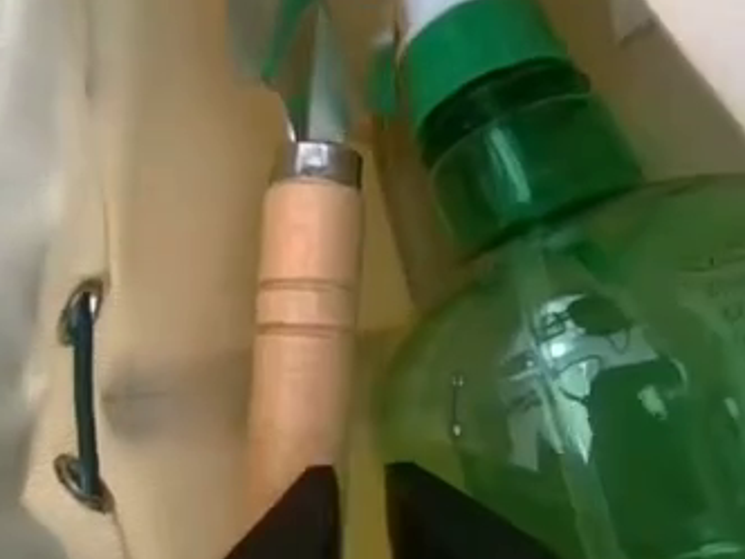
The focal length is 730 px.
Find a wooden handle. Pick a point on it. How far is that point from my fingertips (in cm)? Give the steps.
Where the fingertips would meet: pixel (356, 488), depth ≈ 11.0 cm
Wooden handle: pixel (310, 261), depth ≈ 10.2 cm
Forward = object depth − fingertip depth = 10.2 − 11.0 = -0.8 cm
Right of the fingertips ≈ -0.7 cm
Down from the fingertips ≈ -3.3 cm
Total distance = √(forward² + right² + down²) = √((-0.8)² + (-0.7)² + (-3.3)²) = 3.5 cm
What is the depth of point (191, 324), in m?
0.115
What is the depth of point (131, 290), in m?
0.113
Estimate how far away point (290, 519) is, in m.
0.084
